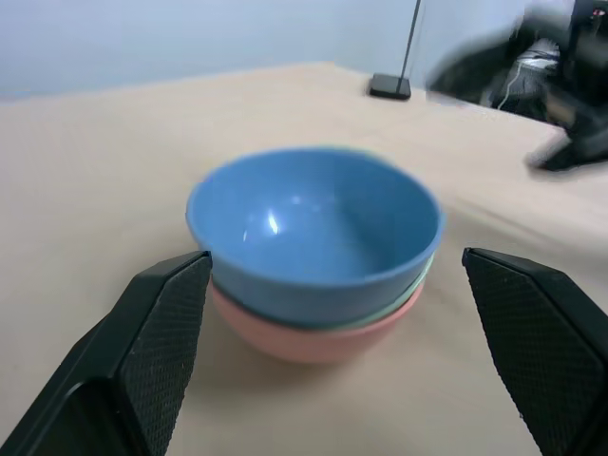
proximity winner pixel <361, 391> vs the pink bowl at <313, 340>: The pink bowl at <313, 340>
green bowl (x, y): <414, 282>
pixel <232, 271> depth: 6 inches
